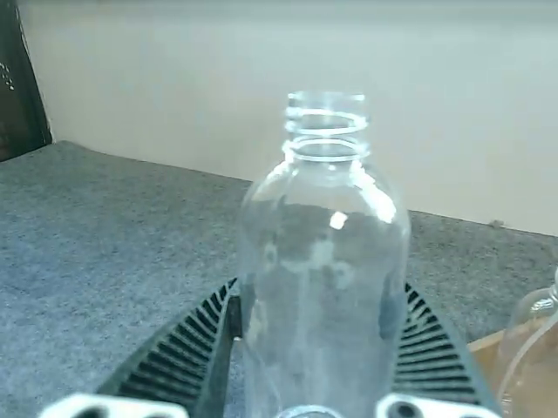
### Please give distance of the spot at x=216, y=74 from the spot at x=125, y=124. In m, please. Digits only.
0.206

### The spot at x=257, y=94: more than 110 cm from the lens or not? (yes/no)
no

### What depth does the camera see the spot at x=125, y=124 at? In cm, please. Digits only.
63.4

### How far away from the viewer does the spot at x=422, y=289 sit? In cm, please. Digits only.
34.1

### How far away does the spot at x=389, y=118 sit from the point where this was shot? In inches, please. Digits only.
17.4

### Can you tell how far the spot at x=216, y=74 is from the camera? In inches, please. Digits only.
20.5

